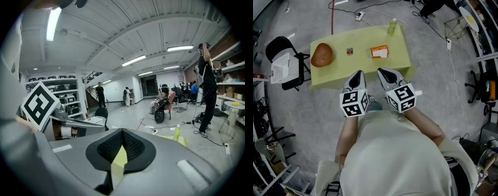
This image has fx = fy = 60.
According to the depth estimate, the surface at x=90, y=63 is 2.5 m from the camera.
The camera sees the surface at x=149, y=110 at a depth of 2.7 m.
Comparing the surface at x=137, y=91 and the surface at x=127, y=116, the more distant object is the surface at x=137, y=91.
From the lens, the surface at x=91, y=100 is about 4.3 m away.
